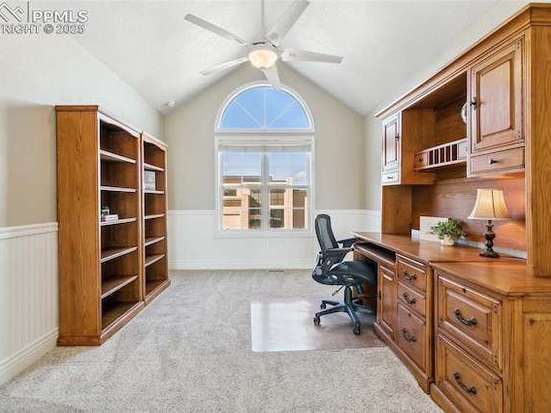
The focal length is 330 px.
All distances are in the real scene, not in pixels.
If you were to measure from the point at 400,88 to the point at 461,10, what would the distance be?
1.51 metres

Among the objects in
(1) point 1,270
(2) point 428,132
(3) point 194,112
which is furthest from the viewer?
(3) point 194,112

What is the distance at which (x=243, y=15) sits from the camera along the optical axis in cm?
404

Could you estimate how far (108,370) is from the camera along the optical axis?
233 cm

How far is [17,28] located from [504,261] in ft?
12.0

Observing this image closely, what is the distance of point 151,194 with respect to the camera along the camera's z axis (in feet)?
15.6

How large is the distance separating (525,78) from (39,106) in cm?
322

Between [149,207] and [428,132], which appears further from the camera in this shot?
[149,207]

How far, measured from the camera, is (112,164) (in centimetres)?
371

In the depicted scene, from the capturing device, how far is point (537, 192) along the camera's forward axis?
1.62 metres

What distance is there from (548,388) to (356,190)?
4425 millimetres

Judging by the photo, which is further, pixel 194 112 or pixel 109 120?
pixel 194 112

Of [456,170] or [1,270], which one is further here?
[456,170]

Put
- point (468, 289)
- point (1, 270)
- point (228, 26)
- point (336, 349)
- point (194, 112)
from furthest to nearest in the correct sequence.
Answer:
1. point (194, 112)
2. point (228, 26)
3. point (336, 349)
4. point (1, 270)
5. point (468, 289)

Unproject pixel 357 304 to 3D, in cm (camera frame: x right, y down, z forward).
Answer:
(84, 101, 338)

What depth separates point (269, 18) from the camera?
14.0 feet

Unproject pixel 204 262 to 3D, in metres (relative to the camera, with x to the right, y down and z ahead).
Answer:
(-1.22, 0.95, 5.65)

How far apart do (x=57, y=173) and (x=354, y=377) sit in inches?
109

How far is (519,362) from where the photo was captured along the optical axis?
4.61ft

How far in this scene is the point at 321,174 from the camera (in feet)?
18.7

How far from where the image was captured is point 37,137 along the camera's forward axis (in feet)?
8.31

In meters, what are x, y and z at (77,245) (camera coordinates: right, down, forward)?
(-1.65, 0.33, 2.75)

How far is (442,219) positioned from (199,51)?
3.48m
